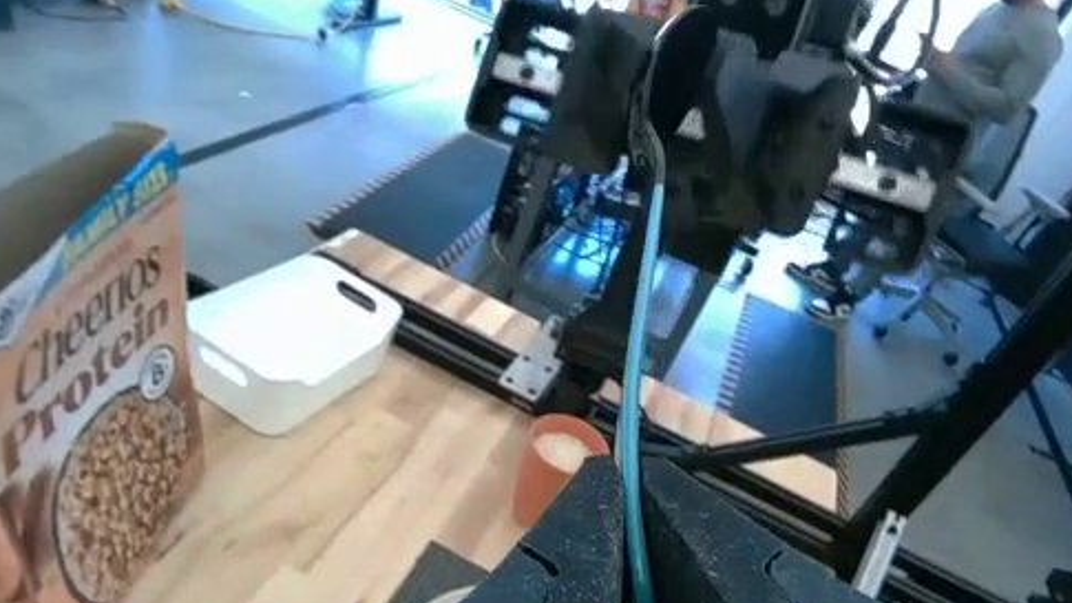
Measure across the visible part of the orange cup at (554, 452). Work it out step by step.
True span ≈ 9.4 cm
Edges: (515, 490), (586, 424)
Span in pixels = √((586 − 515)² + (490 − 424)²) = 97 px
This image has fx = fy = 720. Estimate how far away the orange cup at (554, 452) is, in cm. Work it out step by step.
Distance from the camera = focal length × true span / span in pixels = 720 × 9.4 / 97 = 69.8 cm
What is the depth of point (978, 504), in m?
2.711
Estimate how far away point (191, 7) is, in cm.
373.0
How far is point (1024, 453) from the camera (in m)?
3.166
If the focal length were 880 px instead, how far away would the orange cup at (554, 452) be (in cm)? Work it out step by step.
Distance from the camera = focal length × true span / span in pixels = 880 × 9.4 / 97 = 85.3 cm
